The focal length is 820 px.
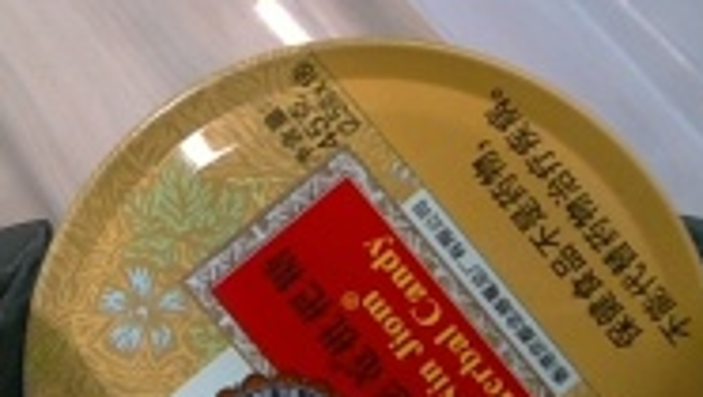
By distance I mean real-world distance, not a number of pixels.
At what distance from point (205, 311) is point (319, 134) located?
1.9 cm

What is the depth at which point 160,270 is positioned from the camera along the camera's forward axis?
0.073 metres

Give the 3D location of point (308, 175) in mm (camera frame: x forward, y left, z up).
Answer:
(74, 4, 2)

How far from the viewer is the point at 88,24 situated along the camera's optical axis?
273 millimetres

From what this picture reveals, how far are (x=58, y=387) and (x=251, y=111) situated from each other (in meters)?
0.031

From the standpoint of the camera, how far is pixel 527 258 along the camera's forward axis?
0.248 ft

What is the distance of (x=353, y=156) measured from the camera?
7.4cm

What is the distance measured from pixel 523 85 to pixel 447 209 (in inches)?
0.51

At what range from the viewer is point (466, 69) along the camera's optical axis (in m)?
0.075

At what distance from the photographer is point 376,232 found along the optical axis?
74 millimetres

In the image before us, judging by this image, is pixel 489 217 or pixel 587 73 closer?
pixel 489 217

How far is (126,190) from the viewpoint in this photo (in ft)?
0.239

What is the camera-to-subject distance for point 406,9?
283 mm

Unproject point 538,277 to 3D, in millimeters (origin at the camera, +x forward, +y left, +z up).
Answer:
(75, -17, -7)

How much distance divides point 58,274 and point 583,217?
1.89 inches

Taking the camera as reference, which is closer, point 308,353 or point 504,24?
point 308,353

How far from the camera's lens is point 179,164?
0.073 metres

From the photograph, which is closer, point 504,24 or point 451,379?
point 451,379

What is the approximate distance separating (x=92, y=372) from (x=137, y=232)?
13 millimetres

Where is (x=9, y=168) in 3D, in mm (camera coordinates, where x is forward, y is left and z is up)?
(251, 108, 10)
